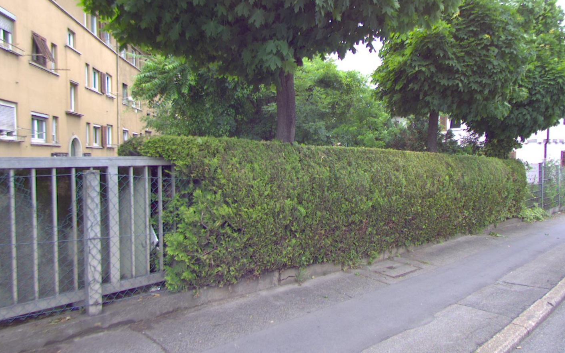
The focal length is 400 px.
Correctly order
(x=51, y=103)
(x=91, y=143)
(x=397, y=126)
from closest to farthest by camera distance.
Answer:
(x=397, y=126), (x=51, y=103), (x=91, y=143)

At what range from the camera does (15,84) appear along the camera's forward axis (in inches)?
527

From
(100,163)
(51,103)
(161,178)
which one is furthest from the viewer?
(51,103)

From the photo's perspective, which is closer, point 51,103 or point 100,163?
point 100,163

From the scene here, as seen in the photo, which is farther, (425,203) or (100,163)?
(425,203)

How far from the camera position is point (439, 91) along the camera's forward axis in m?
7.20

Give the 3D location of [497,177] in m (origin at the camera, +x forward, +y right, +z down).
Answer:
(9.15, 4.80, 0.03)

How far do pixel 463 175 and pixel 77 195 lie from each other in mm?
6740

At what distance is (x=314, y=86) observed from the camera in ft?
37.3

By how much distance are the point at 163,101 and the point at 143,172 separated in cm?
848

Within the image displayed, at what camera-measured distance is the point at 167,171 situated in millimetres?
3561

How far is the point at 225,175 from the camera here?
379 cm

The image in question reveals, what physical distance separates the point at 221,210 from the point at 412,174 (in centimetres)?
370

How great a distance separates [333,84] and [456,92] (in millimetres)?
5702

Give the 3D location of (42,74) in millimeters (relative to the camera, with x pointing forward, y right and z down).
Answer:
(15273, -9564, -3899)

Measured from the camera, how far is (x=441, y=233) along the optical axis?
751 cm

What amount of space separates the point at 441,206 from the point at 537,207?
7.08m

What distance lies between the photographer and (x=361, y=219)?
547cm

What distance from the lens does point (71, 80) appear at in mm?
17735

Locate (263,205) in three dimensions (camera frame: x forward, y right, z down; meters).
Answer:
(4.08, -0.20, 0.29)

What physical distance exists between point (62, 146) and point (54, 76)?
9.58 ft

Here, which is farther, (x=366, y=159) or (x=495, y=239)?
(x=495, y=239)

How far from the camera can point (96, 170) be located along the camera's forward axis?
3249 mm
